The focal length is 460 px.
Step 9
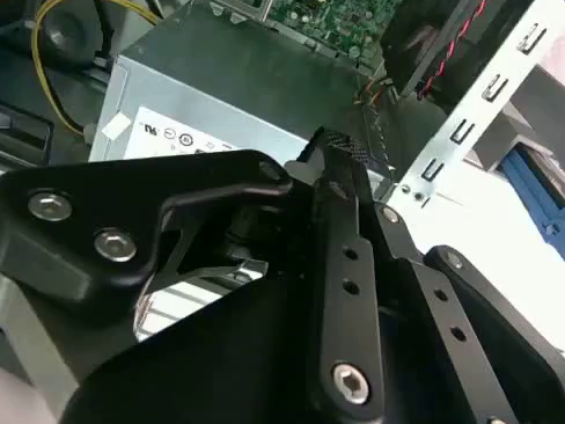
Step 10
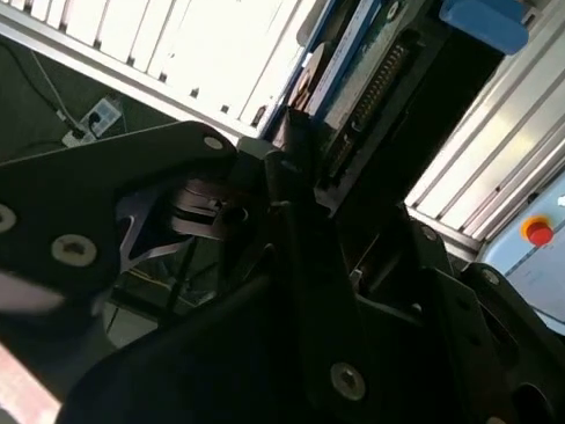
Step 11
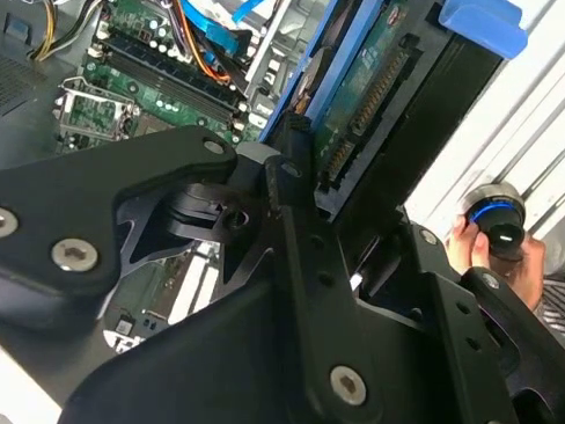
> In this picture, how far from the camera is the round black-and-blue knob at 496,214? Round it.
Around 48 cm.
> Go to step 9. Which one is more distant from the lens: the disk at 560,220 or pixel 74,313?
The disk at 560,220.
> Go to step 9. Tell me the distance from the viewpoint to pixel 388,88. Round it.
Around 29 cm.
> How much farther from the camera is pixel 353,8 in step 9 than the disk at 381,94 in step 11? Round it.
20 cm.
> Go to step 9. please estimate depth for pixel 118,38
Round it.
Around 34 cm.
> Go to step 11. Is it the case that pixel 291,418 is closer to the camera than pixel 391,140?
Yes.
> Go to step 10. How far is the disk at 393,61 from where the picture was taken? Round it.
Around 11 cm.
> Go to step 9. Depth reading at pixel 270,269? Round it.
Around 11 cm.
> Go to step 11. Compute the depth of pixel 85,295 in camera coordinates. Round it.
Around 6 cm.
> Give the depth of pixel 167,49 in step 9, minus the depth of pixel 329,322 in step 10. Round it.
15 cm.
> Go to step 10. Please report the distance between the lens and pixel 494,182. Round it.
Around 58 cm.
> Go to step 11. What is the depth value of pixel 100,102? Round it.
Around 47 cm.
